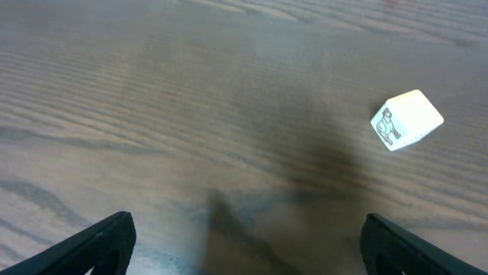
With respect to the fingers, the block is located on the right.
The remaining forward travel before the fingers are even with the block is 9.2 cm.
